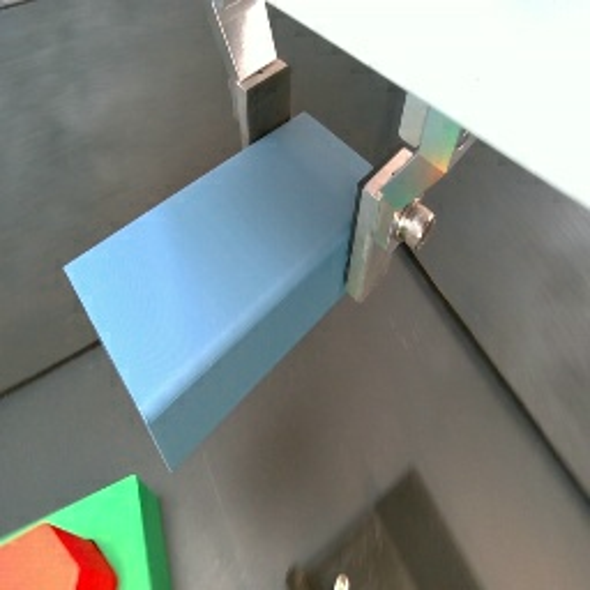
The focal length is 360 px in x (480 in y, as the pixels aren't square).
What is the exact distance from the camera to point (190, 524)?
10.66 inches

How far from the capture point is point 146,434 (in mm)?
299

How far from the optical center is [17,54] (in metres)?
0.278

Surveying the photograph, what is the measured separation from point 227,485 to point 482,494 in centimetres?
20.2

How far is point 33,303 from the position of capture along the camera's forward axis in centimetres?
30.5

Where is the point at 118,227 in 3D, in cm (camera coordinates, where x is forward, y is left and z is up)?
(32.1, 15.1, 4.7)

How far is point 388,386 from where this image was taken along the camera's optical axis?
12.62 inches

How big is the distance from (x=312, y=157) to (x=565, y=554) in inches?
11.59

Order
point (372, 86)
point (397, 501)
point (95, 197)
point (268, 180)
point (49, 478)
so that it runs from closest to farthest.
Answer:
point (268, 180), point (397, 501), point (49, 478), point (95, 197), point (372, 86)

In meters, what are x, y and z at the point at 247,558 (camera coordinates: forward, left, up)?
(0.262, 0.029, -0.143)

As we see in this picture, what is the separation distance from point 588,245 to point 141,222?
333 millimetres

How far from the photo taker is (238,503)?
27.8 cm

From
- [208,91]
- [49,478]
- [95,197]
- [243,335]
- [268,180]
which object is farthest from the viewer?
[208,91]

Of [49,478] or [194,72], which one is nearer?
[49,478]

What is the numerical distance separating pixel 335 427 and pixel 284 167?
20.5 cm

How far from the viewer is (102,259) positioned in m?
0.116

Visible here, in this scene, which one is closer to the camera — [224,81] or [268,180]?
[268,180]

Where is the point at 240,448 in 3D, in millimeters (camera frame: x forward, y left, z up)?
(296, 39, -93)

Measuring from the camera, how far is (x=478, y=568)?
261 mm

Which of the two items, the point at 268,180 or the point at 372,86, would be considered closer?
the point at 268,180

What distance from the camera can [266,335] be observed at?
0.390 feet

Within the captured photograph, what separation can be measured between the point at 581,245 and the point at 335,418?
22.6 centimetres

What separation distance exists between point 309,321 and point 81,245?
0.844 ft
